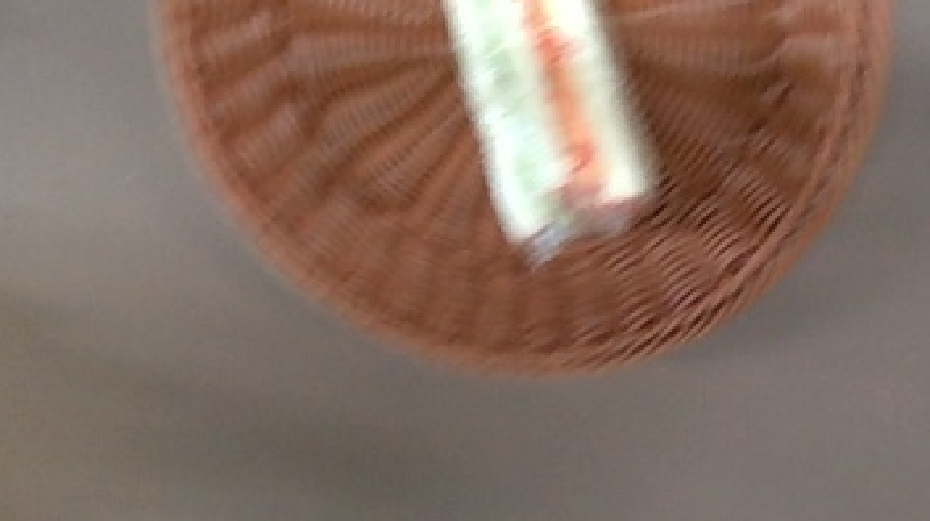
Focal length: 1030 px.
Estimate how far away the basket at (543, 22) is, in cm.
41.1
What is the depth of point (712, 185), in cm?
46.2
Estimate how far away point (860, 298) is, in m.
0.489
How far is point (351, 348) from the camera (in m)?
0.532
